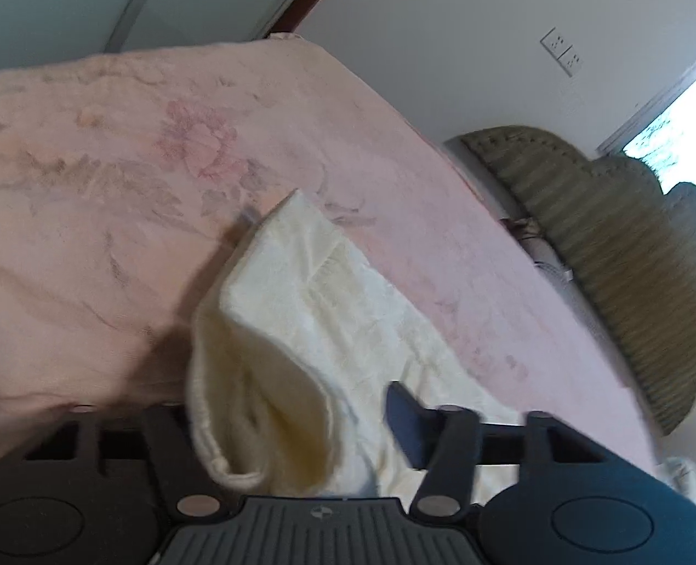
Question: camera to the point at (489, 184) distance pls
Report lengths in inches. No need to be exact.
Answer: 59

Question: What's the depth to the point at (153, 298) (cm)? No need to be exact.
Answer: 15

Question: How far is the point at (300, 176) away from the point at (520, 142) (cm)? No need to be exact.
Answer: 134

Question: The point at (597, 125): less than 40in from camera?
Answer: No.

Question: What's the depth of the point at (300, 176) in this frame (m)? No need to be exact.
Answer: 0.29

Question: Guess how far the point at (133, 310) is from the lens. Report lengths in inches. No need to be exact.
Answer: 5

